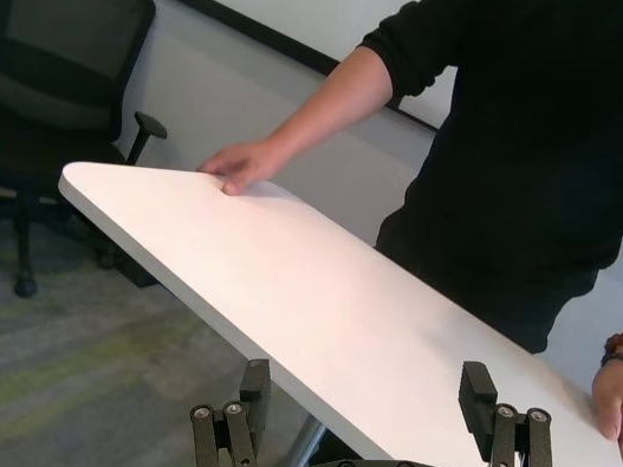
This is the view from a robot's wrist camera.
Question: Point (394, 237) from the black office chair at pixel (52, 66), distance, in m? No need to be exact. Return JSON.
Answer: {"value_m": 1.5}

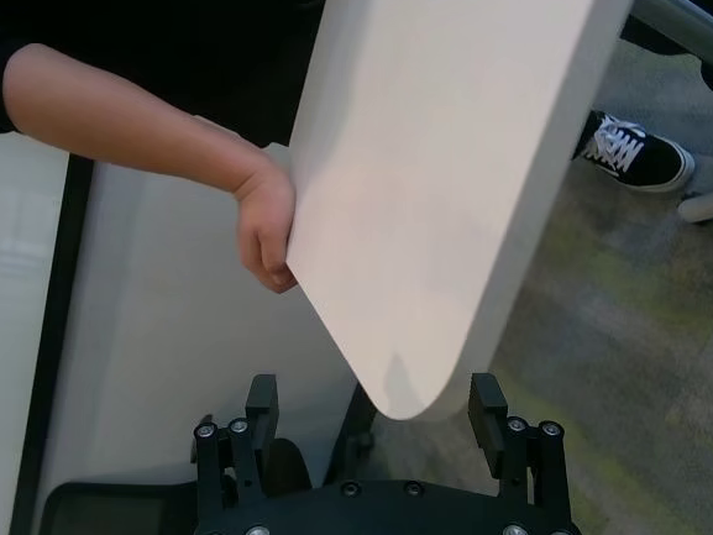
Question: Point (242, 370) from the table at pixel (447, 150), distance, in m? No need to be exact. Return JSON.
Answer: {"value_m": 1.5}

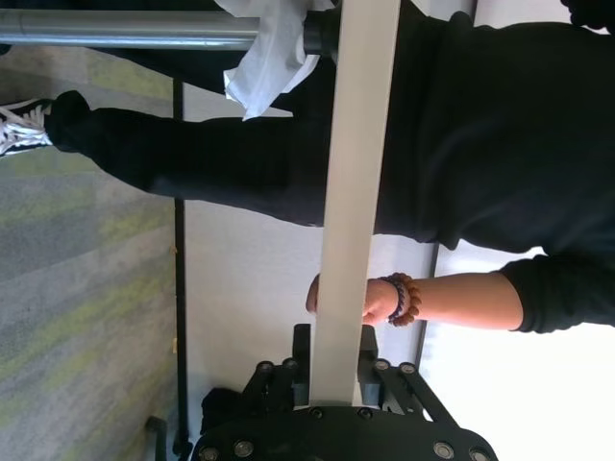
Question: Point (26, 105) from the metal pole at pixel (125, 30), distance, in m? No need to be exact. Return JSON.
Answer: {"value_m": 0.7}

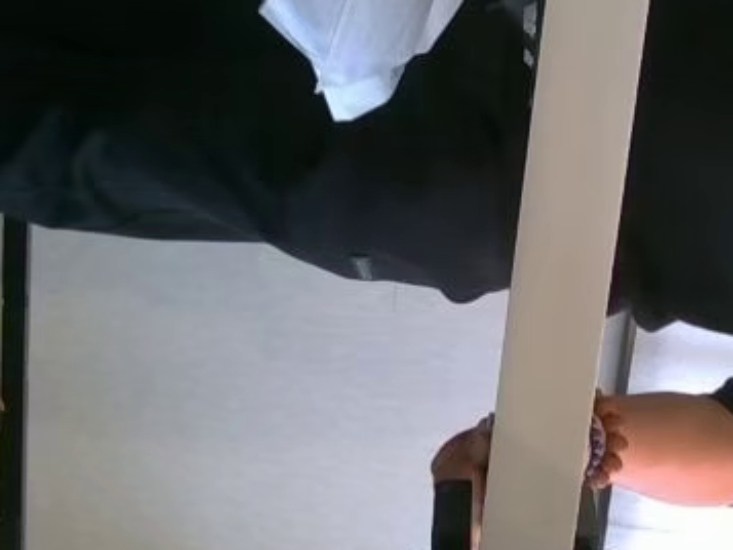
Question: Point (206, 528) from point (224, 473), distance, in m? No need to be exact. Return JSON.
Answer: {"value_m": 0.1}

